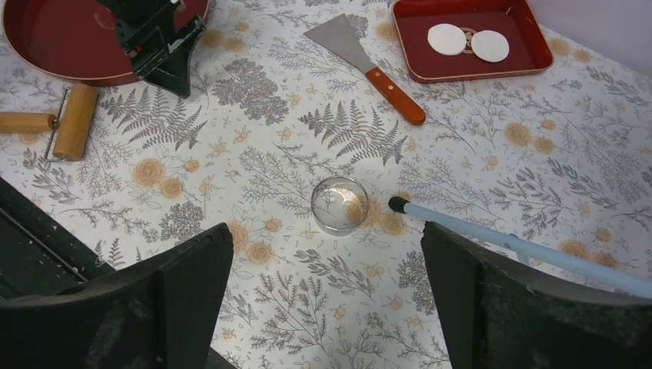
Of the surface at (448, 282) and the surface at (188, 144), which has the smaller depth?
The surface at (448, 282) is in front.

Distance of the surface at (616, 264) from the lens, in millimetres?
About 428 millimetres from the camera.

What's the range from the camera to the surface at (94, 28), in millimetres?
521 millimetres from the camera.

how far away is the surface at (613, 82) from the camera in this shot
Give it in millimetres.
535 millimetres, roughly.

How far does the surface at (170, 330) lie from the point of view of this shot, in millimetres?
91 millimetres from the camera.

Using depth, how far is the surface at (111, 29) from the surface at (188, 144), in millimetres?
252 millimetres or so.

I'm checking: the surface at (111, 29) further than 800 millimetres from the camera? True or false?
false

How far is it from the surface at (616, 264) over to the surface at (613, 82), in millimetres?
Somewhere around 305 millimetres.

